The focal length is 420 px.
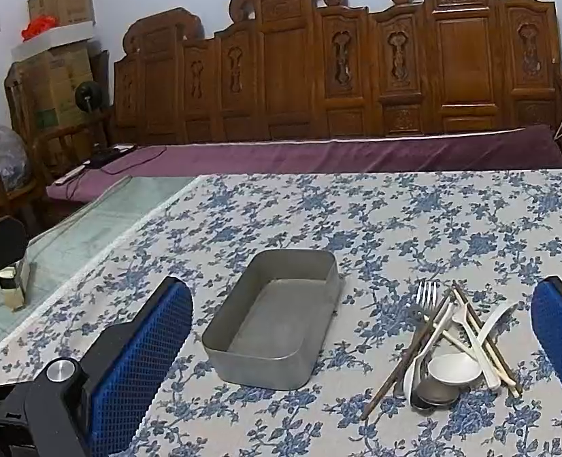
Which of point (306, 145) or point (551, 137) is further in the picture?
point (306, 145)

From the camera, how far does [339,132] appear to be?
61.93 inches

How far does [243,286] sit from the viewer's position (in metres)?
0.57

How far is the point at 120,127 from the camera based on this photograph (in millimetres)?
2120

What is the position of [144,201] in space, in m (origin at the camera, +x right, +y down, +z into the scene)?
(-0.354, -0.060, 1.043)

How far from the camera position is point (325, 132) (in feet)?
5.25

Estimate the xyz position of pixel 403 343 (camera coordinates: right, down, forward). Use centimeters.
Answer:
(13.8, 13.9, 46.6)

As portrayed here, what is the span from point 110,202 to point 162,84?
3.440 ft

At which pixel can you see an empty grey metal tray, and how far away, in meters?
(274,335), 0.530 meters

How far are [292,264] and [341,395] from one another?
23.4 centimetres

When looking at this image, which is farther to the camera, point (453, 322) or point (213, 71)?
point (213, 71)

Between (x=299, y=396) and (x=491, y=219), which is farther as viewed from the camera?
(x=491, y=219)

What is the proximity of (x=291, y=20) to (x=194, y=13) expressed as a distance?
0.54 metres

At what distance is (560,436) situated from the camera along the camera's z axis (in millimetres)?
292

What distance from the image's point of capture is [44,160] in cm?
181.6

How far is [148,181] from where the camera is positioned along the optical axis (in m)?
1.18

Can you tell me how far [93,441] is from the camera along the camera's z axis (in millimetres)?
73

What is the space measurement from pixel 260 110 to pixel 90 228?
0.98m
